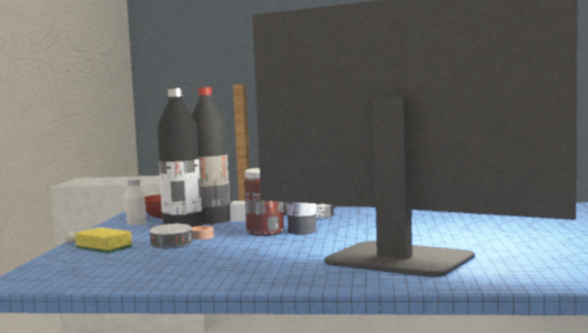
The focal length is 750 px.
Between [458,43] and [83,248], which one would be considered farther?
[83,248]

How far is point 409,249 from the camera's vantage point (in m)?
1.26

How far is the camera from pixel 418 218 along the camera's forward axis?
1.68m

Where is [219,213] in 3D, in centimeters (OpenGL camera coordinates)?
(-17.1, -10.7, -170.3)

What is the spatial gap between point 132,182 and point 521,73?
93.3 cm

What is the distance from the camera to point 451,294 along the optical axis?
1081 millimetres

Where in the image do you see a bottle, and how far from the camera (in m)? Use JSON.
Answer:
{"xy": [179, 163], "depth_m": 1.600}

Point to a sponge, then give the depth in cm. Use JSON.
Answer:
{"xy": [103, 240], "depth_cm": 142.8}

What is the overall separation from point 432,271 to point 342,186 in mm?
241

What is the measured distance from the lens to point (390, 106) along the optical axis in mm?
1241

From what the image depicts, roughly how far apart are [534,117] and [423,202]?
225 mm

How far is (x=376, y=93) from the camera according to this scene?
50.43 inches

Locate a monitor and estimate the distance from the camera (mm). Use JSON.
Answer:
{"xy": [422, 112], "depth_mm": 1241}

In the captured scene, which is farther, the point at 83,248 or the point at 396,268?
the point at 83,248

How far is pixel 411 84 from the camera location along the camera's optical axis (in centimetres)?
124.5

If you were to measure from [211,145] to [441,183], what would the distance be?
622mm

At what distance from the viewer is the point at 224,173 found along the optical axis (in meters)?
1.71

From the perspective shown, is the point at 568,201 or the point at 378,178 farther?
the point at 378,178

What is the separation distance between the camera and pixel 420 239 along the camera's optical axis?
1461mm

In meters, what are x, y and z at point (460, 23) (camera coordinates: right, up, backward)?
(0.259, 0.223, -1.191)

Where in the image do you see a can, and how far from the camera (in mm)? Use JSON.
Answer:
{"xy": [171, 236], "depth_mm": 1446}
